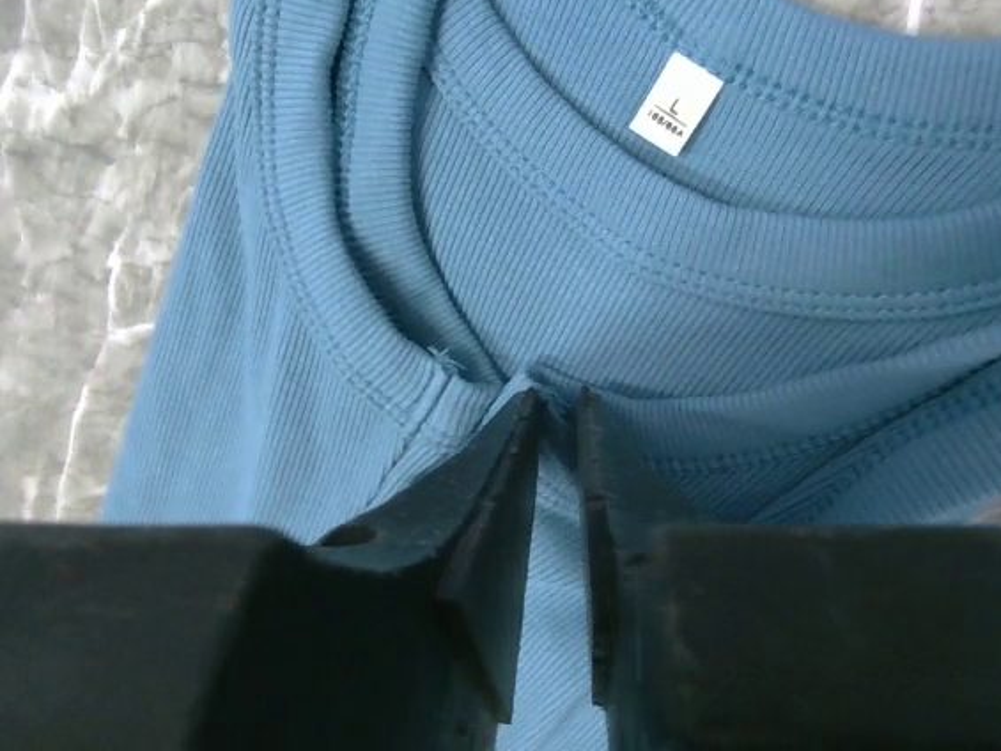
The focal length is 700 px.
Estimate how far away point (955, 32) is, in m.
0.117
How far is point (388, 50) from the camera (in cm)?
14.2
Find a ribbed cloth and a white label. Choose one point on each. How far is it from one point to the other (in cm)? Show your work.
Ribbed cloth: at (853, 312), depth ≈ 12.8 cm
White label: at (682, 94), depth ≈ 13.1 cm
Difference across the image ≈ 5.1 cm
Depth difference = 13.1 − 12.8 = 0.3 cm
Straight-line distance = √(difference across the image² + depth difference²) = √(5.1² + 0.3²) = 5.1 cm
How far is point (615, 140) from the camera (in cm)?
13.7
